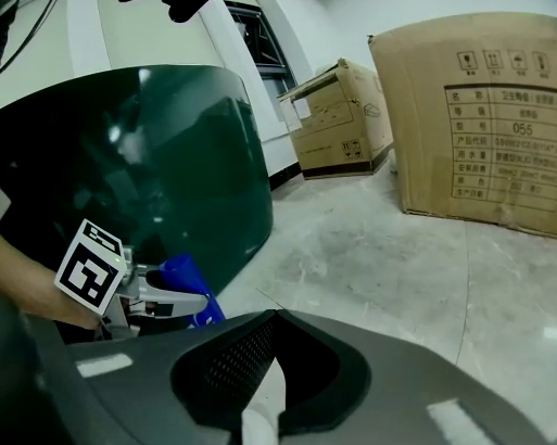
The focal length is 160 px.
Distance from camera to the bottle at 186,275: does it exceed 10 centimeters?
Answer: yes
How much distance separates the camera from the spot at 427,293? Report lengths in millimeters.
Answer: 197
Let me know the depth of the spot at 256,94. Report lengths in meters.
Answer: 0.964
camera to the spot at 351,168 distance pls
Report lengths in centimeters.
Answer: 76.6
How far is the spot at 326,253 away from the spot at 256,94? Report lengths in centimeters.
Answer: 113.9
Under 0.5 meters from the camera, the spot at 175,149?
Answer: yes
